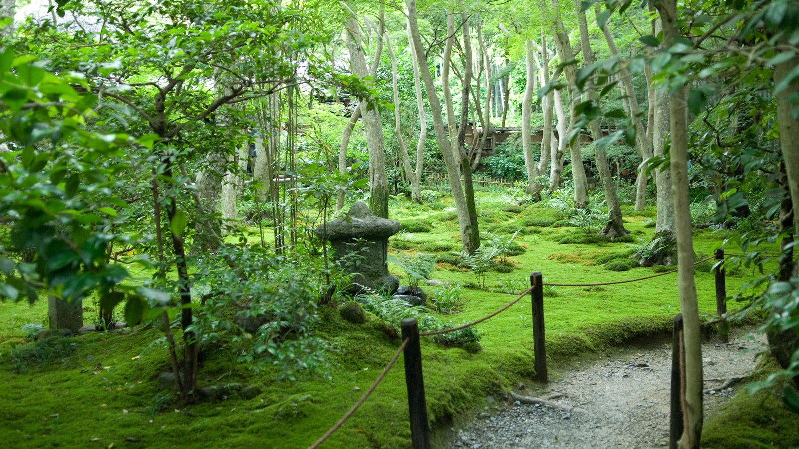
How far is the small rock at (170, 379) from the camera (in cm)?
372.9
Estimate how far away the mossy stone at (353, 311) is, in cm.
467.2
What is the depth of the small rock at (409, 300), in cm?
616.8
